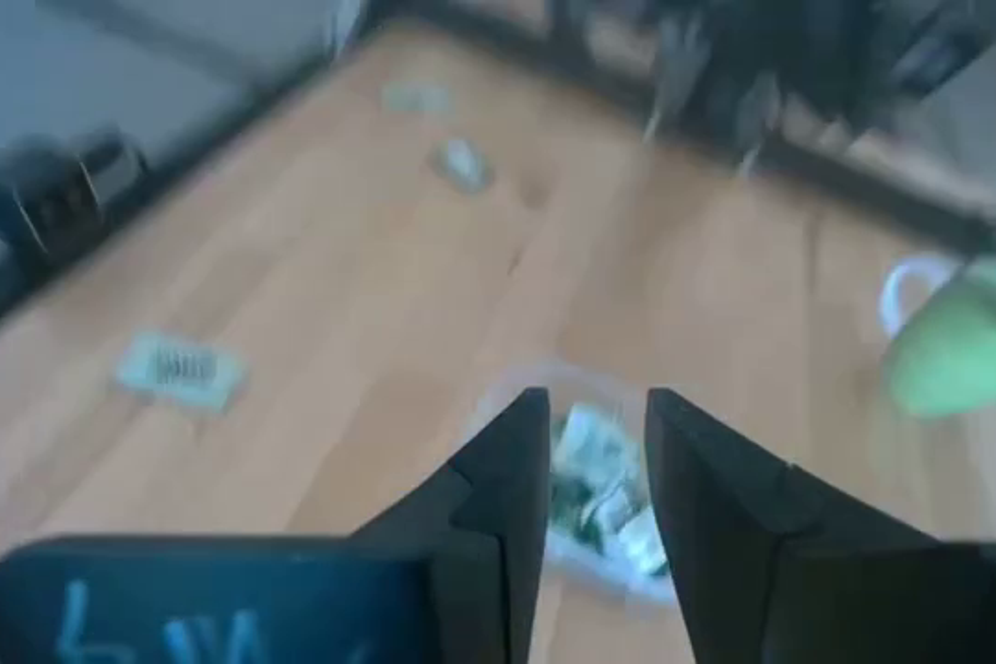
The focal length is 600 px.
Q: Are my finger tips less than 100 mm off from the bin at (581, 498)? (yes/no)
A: no
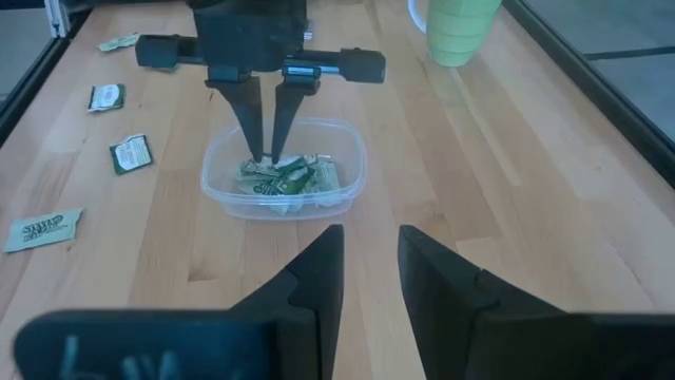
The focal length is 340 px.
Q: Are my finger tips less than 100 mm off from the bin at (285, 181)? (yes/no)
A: no
